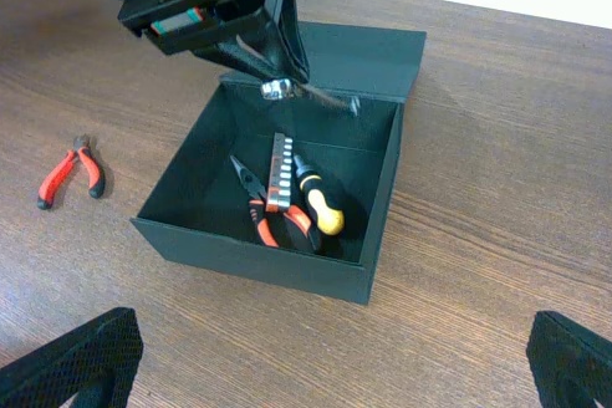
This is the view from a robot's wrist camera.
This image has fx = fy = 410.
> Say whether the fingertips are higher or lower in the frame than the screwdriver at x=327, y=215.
lower
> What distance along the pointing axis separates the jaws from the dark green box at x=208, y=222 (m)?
approximately 0.295 meters
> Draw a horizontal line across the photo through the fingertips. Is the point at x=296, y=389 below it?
yes
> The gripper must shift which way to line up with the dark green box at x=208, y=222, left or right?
left
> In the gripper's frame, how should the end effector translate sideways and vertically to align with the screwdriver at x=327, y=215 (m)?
left by 0.007 meters; down by 0.118 meters
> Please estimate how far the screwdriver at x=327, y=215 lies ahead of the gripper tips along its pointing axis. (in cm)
approximately 26.6 centimeters
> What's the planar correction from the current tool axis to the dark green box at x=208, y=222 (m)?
left by 0.133 meters; down by 0.142 meters
